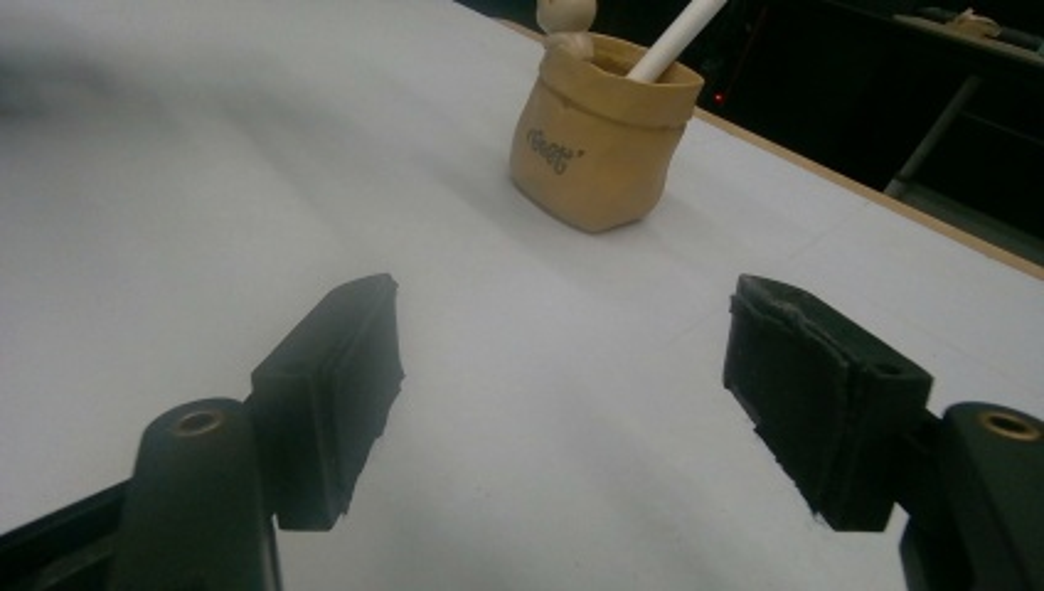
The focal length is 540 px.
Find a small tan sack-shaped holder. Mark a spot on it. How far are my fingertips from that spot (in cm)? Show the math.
Where the fingertips would meet: at (563, 336), depth ≈ 11.2 cm
Small tan sack-shaped holder: at (599, 129), depth ≈ 24.0 cm
Forward = object depth − fingertip depth = 24.0 − 11.2 = 12.8 cm
Right of the fingertips ≈ 2.7 cm
Down from the fingertips ≈ -8.4 cm
Total distance = √(forward² + right² + down²) = √(12.8² + 2.7² + (-8.4)²) = 15.5 cm
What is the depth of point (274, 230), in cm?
22.2
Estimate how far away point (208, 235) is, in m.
0.212
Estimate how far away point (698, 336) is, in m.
0.224
